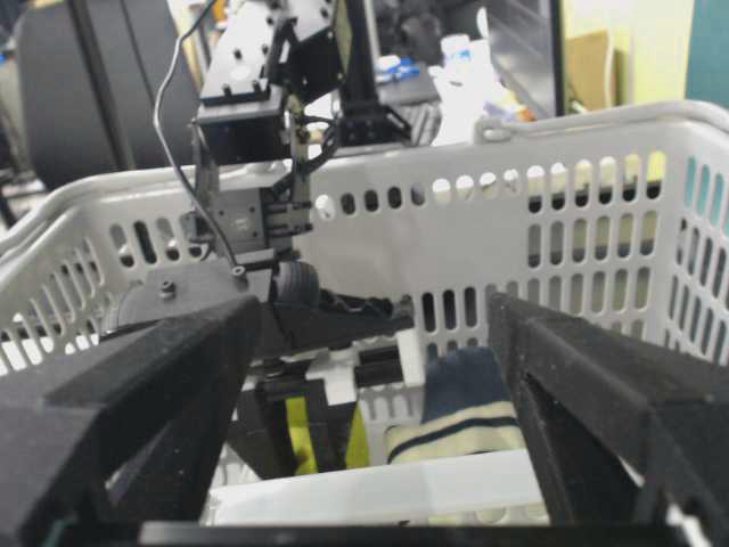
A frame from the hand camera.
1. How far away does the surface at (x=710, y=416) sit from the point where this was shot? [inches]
Approximately 3.3 in.
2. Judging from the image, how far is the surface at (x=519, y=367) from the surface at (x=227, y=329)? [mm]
Approximately 58 mm.
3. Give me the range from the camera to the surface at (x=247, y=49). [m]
Approximately 0.362 m.
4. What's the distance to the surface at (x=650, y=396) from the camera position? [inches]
Approximately 3.6 in.
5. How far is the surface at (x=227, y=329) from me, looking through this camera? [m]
Approximately 0.144 m.
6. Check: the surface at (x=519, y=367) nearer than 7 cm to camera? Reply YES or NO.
NO.
